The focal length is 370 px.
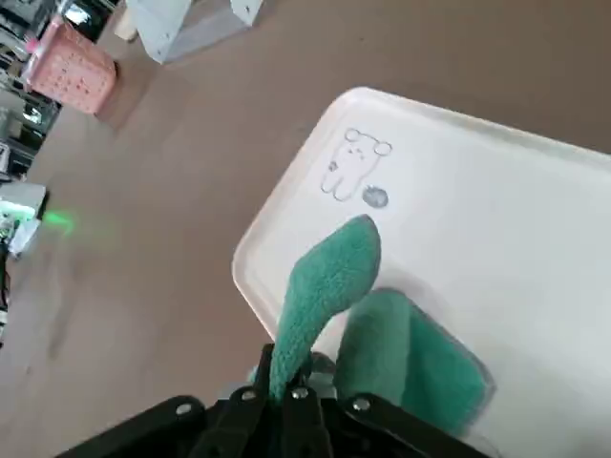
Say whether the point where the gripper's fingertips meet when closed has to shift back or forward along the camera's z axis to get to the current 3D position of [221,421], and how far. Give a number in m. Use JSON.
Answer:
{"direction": "back", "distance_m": 0.063}

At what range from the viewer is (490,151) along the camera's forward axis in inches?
9.62

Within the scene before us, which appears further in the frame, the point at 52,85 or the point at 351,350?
the point at 52,85

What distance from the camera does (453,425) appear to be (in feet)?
0.607

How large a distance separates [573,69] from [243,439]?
0.902 ft

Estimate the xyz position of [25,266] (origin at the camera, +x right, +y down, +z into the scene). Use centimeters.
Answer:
(-77.6, 9.9, 101.0)

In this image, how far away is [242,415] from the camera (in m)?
0.097

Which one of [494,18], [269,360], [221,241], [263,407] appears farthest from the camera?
[221,241]

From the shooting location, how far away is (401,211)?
275 millimetres

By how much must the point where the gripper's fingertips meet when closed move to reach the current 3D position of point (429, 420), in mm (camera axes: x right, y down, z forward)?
(70, 41, 29)

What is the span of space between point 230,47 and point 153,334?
1.507 ft

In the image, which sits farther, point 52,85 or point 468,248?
point 52,85

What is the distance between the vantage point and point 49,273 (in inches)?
32.82

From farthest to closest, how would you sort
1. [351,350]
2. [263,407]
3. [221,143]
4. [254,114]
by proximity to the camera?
[221,143] > [254,114] > [351,350] > [263,407]

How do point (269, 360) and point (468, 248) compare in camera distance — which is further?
point (468, 248)

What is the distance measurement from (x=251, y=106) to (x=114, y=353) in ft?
1.249

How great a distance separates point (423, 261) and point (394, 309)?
0.186ft

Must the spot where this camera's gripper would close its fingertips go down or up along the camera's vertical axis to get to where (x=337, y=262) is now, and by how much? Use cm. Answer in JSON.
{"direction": "up", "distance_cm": 4.1}

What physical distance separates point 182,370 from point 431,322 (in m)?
0.275

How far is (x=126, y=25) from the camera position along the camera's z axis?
1236mm

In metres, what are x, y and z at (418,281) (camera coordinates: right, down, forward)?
(0.075, 0.034, 0.246)

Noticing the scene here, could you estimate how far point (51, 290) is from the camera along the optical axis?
0.785m

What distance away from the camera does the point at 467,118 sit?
25.8 centimetres

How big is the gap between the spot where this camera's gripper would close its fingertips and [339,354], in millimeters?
37

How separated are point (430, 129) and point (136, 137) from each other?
659mm

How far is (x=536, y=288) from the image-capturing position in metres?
0.198

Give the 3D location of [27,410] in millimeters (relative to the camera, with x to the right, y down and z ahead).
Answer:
(-482, 311, 634)
